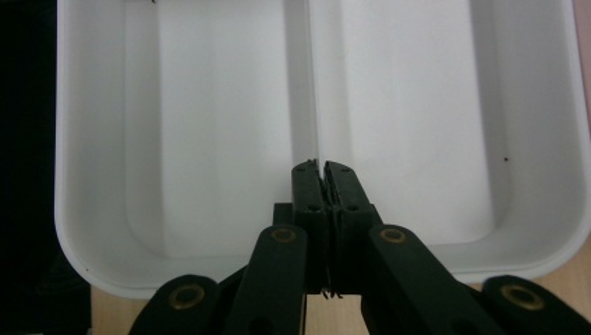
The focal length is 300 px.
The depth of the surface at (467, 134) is 19 centimeters.
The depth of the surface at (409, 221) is 19 centimeters.
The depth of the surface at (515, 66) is 18 centimeters.
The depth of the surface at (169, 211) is 19 centimeters.
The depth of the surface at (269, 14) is 20 centimeters.
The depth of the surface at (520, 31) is 18 centimeters.
